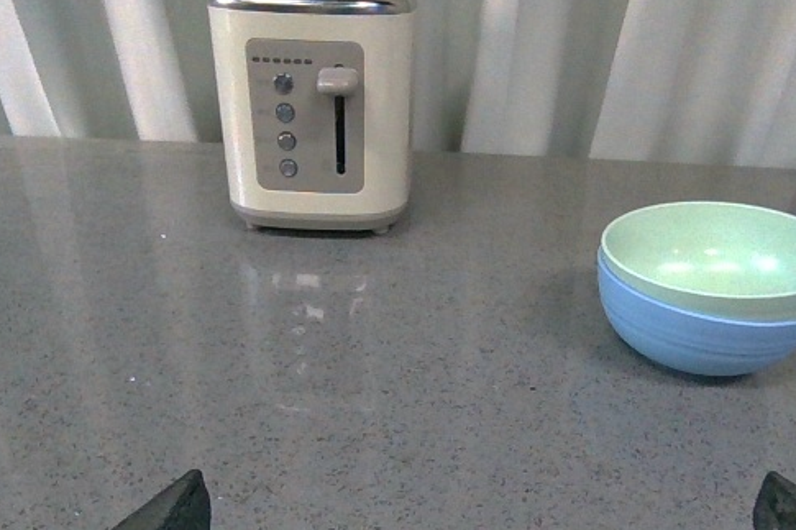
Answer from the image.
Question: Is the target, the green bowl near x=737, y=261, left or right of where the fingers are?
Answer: right

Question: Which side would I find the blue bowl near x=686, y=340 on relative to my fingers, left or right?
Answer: right

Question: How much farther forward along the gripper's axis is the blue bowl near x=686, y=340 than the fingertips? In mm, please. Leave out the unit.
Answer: 237

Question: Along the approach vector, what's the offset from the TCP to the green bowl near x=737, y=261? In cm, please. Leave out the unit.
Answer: 33.0

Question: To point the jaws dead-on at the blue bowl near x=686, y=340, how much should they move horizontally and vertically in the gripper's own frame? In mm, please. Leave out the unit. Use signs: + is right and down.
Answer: [140, 101]

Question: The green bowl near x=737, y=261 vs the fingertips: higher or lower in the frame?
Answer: higher

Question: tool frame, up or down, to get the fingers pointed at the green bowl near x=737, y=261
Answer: down

